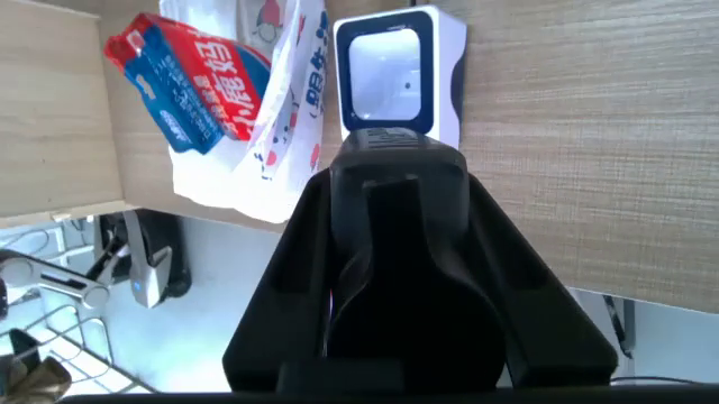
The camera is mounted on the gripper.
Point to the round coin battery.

no round coin battery visible

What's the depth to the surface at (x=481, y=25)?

290 millimetres

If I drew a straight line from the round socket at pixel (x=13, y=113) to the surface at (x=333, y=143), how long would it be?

no round socket in this image

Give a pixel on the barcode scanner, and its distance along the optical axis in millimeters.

(x=393, y=67), 277 millimetres

